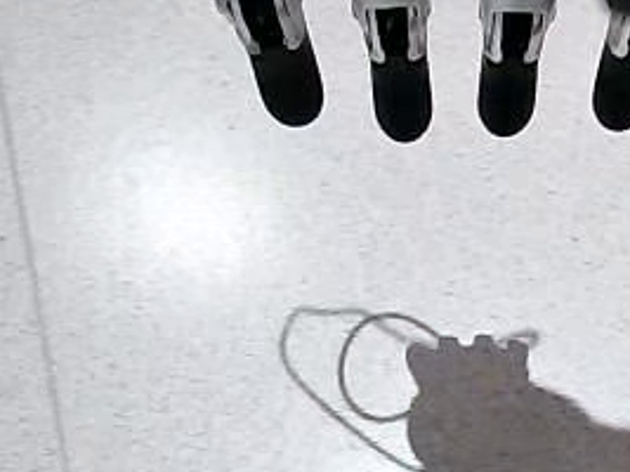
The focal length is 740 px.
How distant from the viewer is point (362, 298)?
1.652ft

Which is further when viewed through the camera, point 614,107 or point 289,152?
point 289,152

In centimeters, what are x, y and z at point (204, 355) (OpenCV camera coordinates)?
(-7.3, 8.1, 50.2)

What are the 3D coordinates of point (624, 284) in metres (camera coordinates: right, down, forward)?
(0.211, 0.032, 0.481)

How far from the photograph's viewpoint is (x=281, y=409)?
1.580 feet

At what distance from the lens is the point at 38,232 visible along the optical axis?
21.72 inches

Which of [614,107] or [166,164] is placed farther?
[166,164]

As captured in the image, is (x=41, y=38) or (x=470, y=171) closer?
(x=470, y=171)

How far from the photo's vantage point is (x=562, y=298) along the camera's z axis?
1.587 ft

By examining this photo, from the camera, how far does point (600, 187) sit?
510 mm

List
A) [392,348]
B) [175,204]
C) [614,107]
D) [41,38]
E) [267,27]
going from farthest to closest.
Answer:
[41,38]
[175,204]
[392,348]
[614,107]
[267,27]

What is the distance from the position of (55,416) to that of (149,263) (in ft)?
0.388

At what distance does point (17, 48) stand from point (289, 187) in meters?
0.239

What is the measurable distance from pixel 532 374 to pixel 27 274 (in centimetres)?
35.2

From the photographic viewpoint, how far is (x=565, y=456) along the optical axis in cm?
44.7

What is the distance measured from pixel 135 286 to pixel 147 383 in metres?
0.069

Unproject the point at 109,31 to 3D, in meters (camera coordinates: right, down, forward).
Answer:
(-0.152, -0.152, 0.611)

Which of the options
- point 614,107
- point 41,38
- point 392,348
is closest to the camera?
point 614,107

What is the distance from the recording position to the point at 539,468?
17.56 inches

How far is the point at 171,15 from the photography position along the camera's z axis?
0.610m

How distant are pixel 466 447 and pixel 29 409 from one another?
0.938ft

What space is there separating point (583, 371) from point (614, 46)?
34.8cm

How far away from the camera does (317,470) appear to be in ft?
1.521
